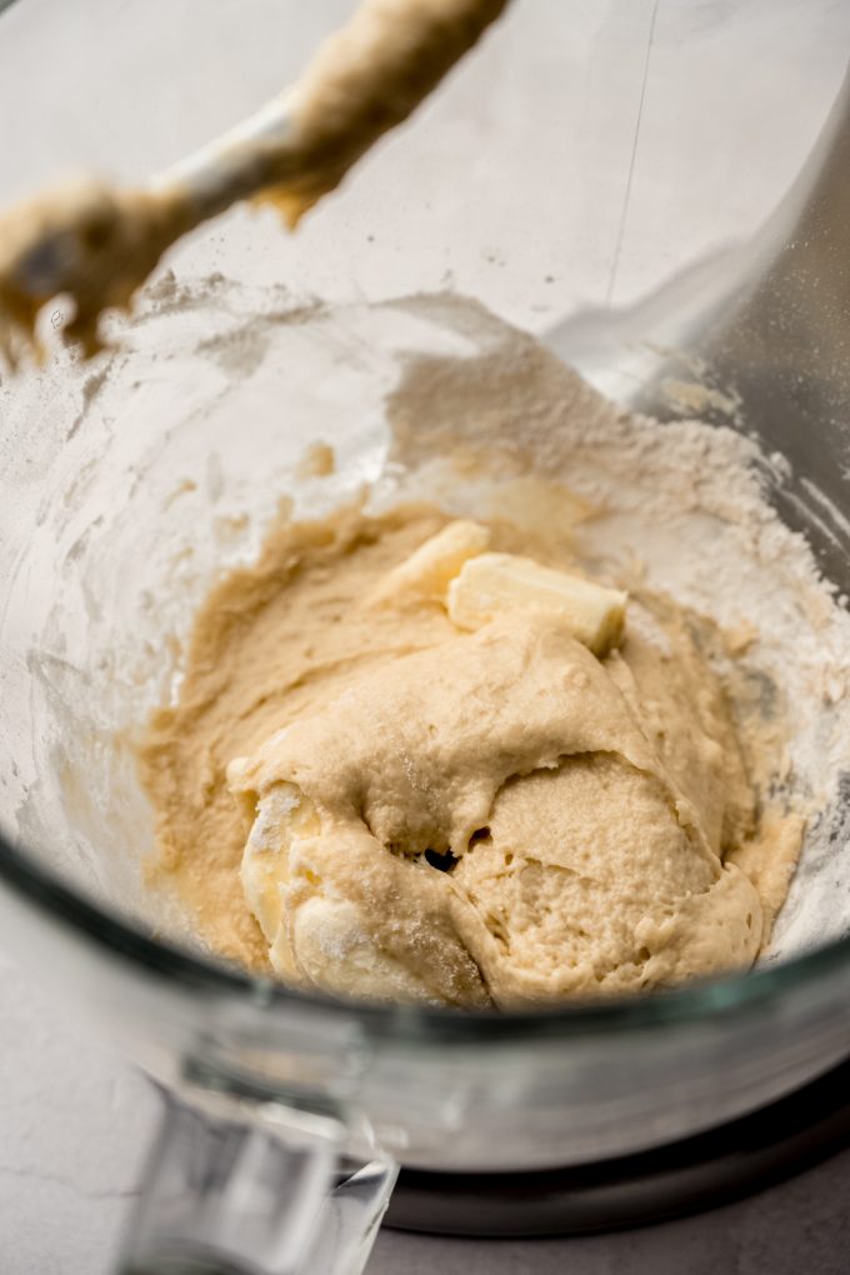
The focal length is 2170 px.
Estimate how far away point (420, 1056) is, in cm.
35.8
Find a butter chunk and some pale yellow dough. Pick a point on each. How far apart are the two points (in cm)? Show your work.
Butter chunk: pixel (536, 593), depth ≈ 50.1 cm
Pale yellow dough: pixel (458, 784), depth ≈ 46.9 cm
Gap in the image plane ≈ 4.6 cm
Depth gap = 50.1 - 46.9 = 3.2 cm
Straight-line distance = √(gap in the image plane² + depth gap²) = √(4.6² + 3.2²) = 5.6 cm
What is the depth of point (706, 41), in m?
0.507
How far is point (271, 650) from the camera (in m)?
0.515
